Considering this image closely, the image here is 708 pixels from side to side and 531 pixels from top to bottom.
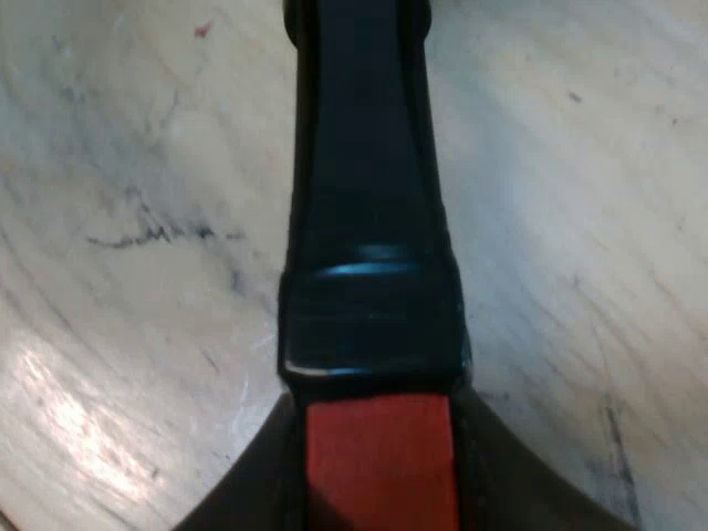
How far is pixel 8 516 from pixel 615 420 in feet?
0.475

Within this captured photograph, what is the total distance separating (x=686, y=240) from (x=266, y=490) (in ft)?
0.452

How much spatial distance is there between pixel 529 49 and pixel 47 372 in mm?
152

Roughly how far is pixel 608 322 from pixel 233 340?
3.67 inches

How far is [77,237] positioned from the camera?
176mm

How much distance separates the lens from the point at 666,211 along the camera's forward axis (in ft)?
0.576

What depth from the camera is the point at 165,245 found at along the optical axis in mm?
175

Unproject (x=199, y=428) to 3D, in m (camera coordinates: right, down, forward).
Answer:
(-0.039, 0.036, 0.163)

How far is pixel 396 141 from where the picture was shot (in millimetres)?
98

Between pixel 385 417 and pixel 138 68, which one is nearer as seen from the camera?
pixel 385 417

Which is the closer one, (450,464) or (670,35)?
(450,464)

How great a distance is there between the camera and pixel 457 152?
0.592ft

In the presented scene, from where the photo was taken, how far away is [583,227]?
0.175 meters

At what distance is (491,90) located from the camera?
0.185 metres

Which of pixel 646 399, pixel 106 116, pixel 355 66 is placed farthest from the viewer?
pixel 106 116

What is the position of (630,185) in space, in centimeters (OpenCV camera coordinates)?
(6.9, -2.4, 17.8)

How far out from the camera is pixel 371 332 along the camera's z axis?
0.290ft

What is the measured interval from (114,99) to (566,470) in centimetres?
15.1

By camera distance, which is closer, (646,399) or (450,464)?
(450,464)

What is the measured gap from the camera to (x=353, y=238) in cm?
9.3

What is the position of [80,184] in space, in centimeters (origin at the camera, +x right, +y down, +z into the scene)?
(-7.5, -2.5, 17.9)

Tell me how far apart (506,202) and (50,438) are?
127 millimetres

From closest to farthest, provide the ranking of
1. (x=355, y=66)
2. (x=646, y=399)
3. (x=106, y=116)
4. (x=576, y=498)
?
1. (x=576, y=498)
2. (x=355, y=66)
3. (x=646, y=399)
4. (x=106, y=116)
